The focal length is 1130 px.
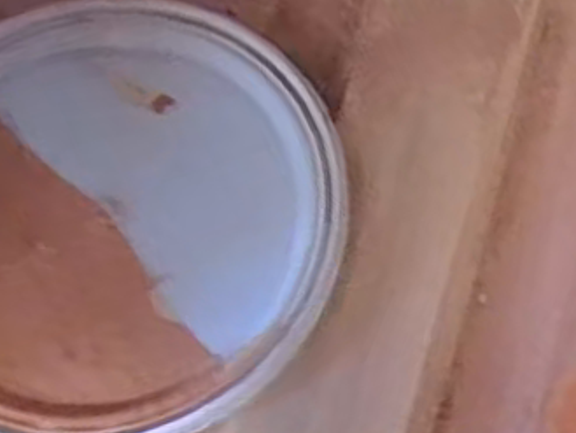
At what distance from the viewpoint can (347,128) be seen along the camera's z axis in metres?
0.42

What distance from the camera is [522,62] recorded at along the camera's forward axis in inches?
17.33

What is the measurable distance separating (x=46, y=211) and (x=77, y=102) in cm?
4.6

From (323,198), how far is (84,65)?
0.11 m

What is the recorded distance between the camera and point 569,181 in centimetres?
42.3

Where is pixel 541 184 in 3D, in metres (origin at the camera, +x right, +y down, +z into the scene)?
(0.095, -0.012, 0.423)

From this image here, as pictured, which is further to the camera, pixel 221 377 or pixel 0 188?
pixel 0 188

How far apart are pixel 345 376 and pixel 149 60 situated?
0.485ft

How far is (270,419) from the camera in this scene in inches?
14.83

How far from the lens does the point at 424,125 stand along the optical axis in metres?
0.43

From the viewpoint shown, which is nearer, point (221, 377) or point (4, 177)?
point (221, 377)

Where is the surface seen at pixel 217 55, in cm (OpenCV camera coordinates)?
(-2.7, -6.1, 43.9)

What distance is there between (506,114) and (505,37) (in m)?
0.03

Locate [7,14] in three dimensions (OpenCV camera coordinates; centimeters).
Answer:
(-11.2, -8.0, 46.6)

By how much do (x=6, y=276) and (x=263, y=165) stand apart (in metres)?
0.10

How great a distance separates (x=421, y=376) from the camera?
0.39 metres

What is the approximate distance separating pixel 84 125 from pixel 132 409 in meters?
0.12

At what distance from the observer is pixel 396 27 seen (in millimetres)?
445

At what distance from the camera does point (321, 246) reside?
15.88 inches

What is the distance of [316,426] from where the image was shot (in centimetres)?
37.7
